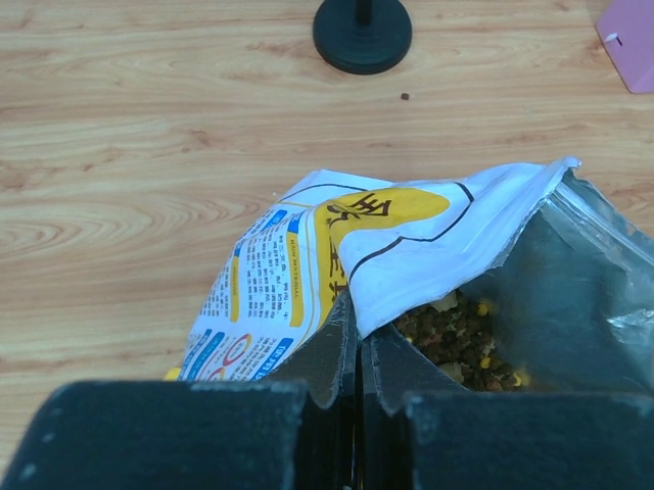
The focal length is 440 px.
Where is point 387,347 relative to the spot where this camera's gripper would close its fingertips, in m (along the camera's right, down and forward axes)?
(0.003, 0.005, -0.048)

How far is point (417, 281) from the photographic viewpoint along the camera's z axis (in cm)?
12.3

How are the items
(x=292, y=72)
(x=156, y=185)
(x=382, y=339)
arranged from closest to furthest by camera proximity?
(x=382, y=339) → (x=156, y=185) → (x=292, y=72)

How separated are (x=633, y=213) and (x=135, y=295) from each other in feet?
1.619

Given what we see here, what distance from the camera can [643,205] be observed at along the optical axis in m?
0.426

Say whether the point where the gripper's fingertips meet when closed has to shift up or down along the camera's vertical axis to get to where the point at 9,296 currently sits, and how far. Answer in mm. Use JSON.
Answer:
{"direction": "down", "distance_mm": 28}

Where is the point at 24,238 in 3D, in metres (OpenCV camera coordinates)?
(-0.285, -0.006, 0.438)

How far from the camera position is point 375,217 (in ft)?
0.504

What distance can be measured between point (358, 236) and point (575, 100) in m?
0.444

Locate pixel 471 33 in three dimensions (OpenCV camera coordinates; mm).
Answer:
(166, -243, 493)

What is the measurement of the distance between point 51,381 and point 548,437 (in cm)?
45.8

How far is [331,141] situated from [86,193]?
0.246m

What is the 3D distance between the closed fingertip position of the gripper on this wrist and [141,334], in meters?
0.319

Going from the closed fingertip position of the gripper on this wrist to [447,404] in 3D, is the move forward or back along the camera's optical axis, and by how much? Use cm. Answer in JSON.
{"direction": "back", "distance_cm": 11.5}

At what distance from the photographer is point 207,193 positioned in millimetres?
446

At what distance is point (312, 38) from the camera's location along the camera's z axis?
1.628 ft

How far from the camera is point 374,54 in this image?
1.542 ft

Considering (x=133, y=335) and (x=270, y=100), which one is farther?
(x=270, y=100)

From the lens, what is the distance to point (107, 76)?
489mm

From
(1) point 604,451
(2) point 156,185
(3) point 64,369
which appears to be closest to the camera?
(1) point 604,451

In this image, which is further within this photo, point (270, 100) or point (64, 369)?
point (270, 100)

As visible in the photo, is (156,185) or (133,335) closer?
(133,335)

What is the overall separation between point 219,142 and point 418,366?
0.414 meters

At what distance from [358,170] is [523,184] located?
1.017 feet

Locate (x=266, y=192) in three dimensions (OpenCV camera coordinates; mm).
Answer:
(-59, -52, 443)

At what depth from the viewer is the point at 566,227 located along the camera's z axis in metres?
0.153

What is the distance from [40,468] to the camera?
0.032 metres
